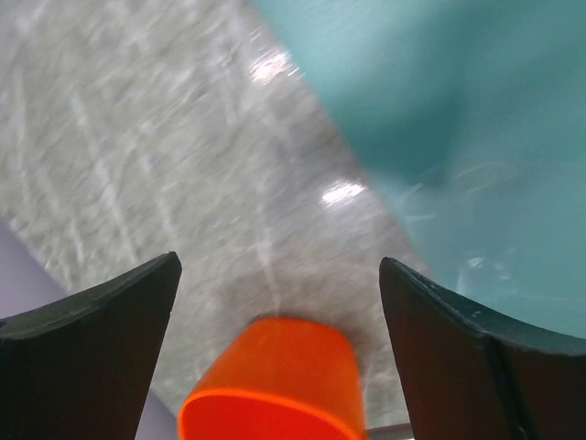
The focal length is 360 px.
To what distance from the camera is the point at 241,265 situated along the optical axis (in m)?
0.241

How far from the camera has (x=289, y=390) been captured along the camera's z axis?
7.20 inches

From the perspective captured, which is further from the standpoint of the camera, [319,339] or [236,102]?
[319,339]

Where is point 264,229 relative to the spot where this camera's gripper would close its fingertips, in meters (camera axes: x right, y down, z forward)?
(-0.011, -0.013, 0.074)

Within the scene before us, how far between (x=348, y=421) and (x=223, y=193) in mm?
143

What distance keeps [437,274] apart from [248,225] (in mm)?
117

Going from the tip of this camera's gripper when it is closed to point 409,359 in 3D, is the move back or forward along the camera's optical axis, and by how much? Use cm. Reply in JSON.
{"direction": "back", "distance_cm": 3.7}

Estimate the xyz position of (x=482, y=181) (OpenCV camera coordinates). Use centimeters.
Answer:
(9.6, -2.1, 18.0)

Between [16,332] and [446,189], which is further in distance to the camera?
[446,189]

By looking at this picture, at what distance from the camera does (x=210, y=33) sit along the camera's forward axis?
0.181 metres

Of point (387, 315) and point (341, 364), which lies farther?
point (341, 364)

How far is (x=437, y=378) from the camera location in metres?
0.091

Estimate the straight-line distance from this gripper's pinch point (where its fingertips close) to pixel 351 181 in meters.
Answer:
0.073

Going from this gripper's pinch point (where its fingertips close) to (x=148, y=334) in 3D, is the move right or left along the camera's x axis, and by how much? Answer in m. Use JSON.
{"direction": "left", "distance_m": 0.042}

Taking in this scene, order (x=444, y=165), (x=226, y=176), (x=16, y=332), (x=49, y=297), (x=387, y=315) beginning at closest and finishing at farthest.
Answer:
(x=16, y=332) → (x=387, y=315) → (x=444, y=165) → (x=226, y=176) → (x=49, y=297)

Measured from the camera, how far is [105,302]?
0.094 m

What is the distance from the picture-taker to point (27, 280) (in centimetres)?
30.1

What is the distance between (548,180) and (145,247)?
247mm

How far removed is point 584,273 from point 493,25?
13.6 cm

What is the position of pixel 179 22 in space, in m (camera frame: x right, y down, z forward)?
(-0.057, -0.102, 0.182)

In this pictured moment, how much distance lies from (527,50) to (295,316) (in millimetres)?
196

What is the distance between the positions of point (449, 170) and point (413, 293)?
0.097m

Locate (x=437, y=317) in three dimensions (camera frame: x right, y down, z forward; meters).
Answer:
(0.037, 0.024, 0.091)

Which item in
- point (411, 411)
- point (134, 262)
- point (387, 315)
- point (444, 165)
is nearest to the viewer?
point (411, 411)

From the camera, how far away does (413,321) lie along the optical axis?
4.29 inches

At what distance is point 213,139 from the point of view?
0.206 meters

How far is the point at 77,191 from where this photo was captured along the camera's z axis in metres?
0.247
